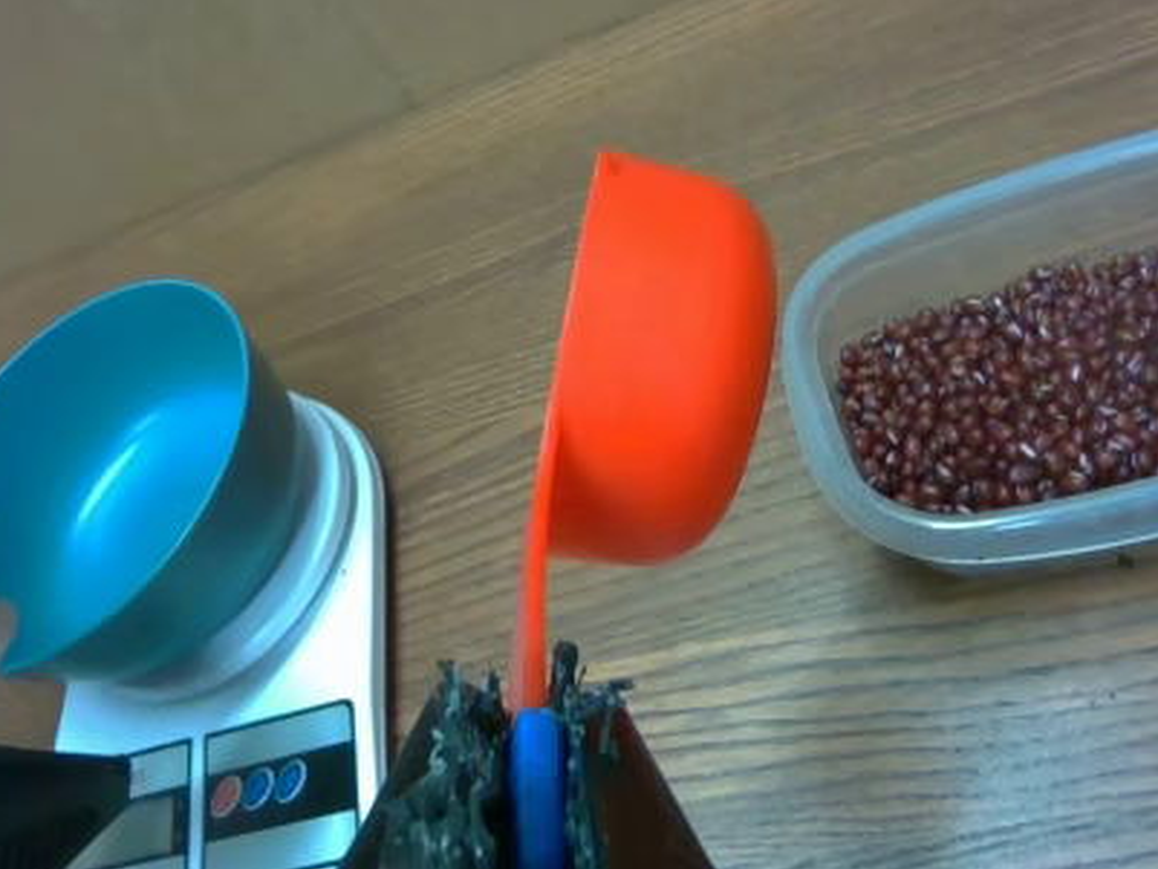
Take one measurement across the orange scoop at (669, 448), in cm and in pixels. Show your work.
Actual size ≈ 2.8 cm
Endpoints: (547, 428), (747, 461)
Size in the image = √((747 - 547)² + (461 - 428)²) = 203 px
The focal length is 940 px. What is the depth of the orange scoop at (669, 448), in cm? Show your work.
Depth = focal length · actual size / size in the image = 940 · 2.8 / 203 = 13.0 cm
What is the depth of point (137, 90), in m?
0.561
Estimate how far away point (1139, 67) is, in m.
0.389
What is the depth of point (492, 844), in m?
0.062
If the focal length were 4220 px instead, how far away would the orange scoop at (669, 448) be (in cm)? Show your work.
Depth = focal length · actual size / size in the image = 4220 · 2.8 / 203 = 58.2 cm
